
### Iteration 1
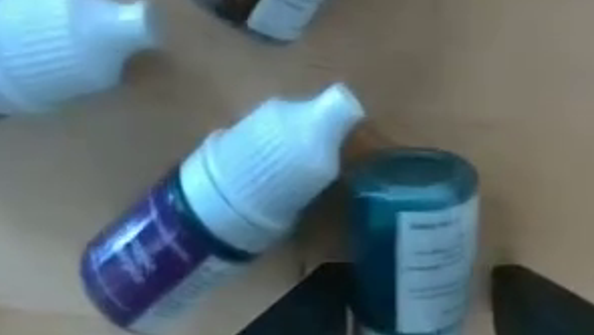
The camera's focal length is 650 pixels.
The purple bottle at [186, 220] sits 4 inches from the camera.
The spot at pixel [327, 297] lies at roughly 4 inches from the camera.

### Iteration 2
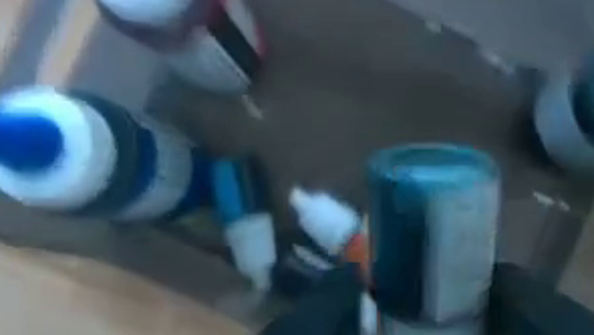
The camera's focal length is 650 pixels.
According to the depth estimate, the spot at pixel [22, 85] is 11 inches from the camera.
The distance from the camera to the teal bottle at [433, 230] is 3 inches.

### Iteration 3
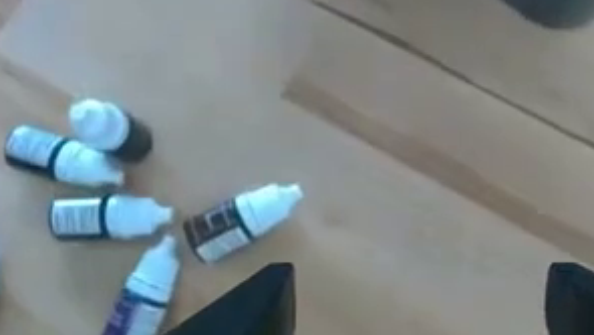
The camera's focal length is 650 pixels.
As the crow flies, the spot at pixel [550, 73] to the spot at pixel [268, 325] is 9 inches.
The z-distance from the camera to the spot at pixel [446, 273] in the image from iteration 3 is 10 inches.
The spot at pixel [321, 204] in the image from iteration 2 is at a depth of 10 inches.
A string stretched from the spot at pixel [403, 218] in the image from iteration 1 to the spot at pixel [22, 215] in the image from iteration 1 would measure 3 inches.
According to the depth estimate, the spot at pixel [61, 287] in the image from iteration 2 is 10 inches from the camera.
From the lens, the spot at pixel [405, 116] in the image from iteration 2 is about 10 inches away.
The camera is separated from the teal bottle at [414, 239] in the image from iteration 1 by 3 inches.
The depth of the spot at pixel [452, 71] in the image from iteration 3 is 11 inches.
